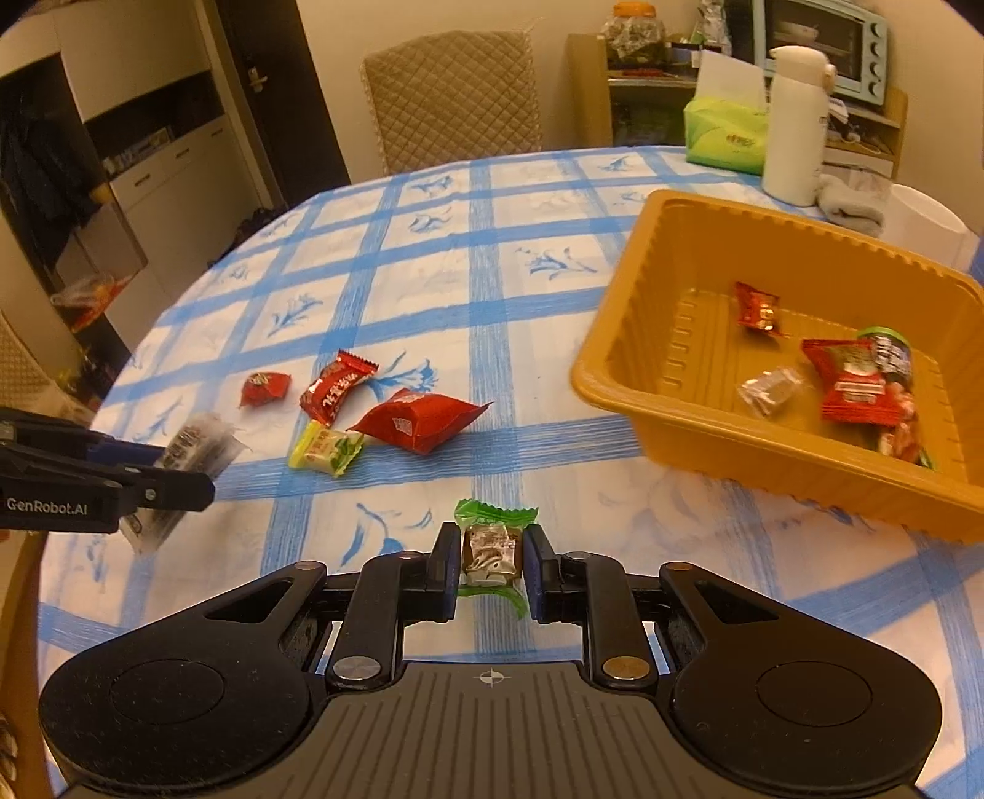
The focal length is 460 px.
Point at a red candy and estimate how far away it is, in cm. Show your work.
Position in the image: (411, 420)
Edge pixels: (414, 451), (423, 393)
Size in pixels = √((423 − 414)² + (451 − 393)²) = 59 px
Physical size ≈ 2.9 cm
Distance from the camera = focal length × physical size / size in pixels = 460 × 2.9 / 59 = 22.6 cm
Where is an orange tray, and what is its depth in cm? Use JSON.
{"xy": [664, 356], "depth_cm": 25.4}
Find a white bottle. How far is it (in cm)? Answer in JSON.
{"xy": [801, 131], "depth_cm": 32.6}
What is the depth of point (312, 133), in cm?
242.0
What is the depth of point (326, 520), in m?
0.226
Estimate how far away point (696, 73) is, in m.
0.776
